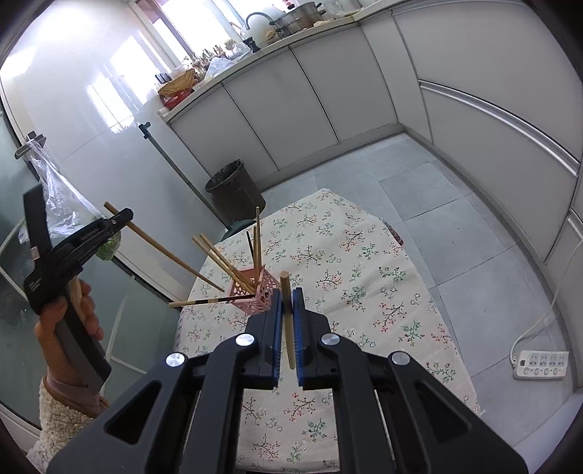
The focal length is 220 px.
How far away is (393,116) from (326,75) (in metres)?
0.474

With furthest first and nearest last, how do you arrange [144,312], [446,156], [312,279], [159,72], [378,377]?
[159,72] → [446,156] → [144,312] → [312,279] → [378,377]

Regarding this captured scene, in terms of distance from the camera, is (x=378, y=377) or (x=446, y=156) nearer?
(x=378, y=377)

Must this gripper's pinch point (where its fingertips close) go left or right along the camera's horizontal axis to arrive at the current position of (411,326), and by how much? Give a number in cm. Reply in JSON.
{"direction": "right", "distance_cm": 20.0}

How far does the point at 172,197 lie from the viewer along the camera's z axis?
0.973 metres

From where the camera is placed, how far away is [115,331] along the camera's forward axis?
41.9 centimetres

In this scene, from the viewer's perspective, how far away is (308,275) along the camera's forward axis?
0.490 m

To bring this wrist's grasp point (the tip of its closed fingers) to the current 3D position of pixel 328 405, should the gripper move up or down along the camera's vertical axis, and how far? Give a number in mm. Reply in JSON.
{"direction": "down", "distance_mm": 226}

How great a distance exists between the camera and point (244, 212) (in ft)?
4.146

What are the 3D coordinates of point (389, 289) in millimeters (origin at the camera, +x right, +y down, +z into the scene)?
(183, 87, 370)

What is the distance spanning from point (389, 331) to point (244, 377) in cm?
33.2

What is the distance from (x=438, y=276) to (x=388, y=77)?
1.020 meters

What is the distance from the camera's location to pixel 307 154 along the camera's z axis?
128.7 cm

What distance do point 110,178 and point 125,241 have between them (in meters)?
0.325

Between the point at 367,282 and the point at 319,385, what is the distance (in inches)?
14.22

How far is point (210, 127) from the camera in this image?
1.129 metres

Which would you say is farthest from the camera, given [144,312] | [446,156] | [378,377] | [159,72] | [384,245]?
[159,72]

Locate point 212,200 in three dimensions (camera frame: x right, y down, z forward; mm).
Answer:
(-457, -246, 1292)

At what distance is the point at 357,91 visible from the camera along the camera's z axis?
99.9 cm

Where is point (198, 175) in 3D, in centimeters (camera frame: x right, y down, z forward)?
(-54.2, -39.9, 124.0)

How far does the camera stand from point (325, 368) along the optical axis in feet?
0.224

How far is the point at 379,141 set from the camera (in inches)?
47.88

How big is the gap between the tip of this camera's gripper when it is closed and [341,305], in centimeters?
29.9

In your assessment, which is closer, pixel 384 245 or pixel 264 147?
pixel 384 245

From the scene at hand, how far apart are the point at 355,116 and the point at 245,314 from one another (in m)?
1.186

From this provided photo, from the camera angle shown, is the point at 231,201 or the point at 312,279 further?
the point at 231,201

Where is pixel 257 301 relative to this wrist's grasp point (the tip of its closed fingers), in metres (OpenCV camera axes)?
(-0.055, 0.071, 0.260)
